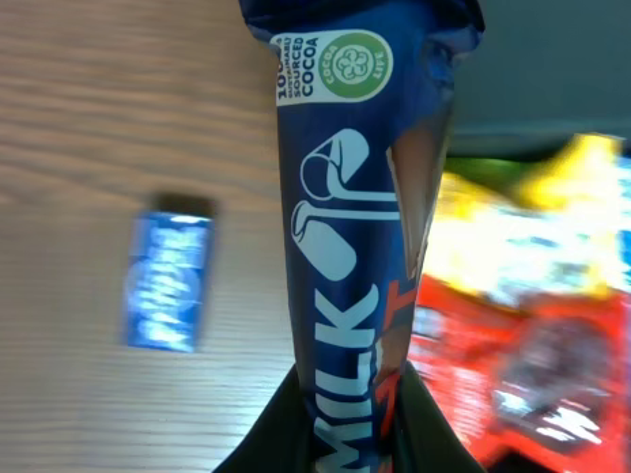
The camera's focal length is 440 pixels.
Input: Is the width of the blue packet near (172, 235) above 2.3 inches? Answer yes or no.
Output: no
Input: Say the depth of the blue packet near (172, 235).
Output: 9.6 inches
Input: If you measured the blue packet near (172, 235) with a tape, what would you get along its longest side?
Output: 3.0 inches
